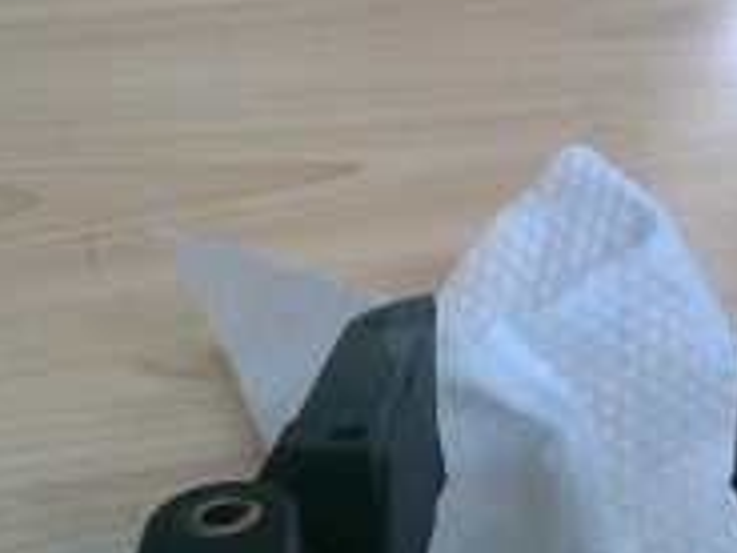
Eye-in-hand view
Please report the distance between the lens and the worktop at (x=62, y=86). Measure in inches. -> 9.2 in
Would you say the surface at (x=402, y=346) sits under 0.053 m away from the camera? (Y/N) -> N
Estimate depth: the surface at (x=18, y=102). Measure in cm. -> 22.8 cm
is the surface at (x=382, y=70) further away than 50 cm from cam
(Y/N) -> N
